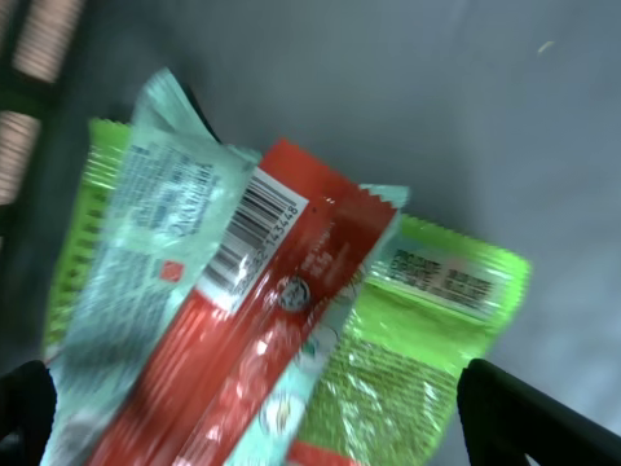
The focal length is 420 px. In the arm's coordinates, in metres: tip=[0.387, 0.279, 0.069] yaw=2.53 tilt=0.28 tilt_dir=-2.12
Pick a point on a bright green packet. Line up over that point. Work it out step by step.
Bright green packet: at (440, 299)
Spot straight below the gripper: (259, 306)
Error right in the image ≈ 0.056 m
Error up in the image ≈ 0.009 m
Image right, in the arm's axes = (cos(yaw), sin(yaw)) = (cos(2.53), sin(2.53)) = (-0.819, 0.574)
Image up, in the arm's axes = (-sin(yaw), cos(yaw)) = (-0.574, -0.819)
Move = error right · image right + error up · image up = 0.056 · (-0.819, 0.574) + 0.009 · (-0.574, -0.819) = (-0.051, 0.025) m
Goal = tip + move = (0.387, 0.279) + (-0.051, 0.025) = (0.336, 0.304) m
Length of the move = √((-0.051)² + 0.025²) = 0.057 m
Lined up before the move (within 0.02 m)? 0.057 ≥ 0.02, so no
